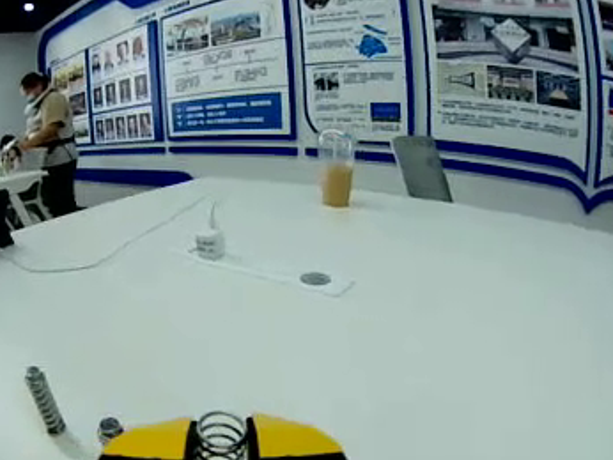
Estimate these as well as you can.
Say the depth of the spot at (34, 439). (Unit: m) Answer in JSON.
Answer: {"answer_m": 0.18}
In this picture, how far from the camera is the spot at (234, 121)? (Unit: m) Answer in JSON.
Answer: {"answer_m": 2.54}
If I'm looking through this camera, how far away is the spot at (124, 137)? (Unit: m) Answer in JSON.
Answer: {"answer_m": 3.13}
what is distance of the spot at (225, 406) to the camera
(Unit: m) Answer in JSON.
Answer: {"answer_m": 0.25}
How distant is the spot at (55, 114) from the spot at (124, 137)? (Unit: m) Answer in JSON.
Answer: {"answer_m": 1.18}
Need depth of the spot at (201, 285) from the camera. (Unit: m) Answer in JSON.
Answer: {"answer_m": 0.45}
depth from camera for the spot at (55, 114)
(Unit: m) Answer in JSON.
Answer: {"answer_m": 1.96}
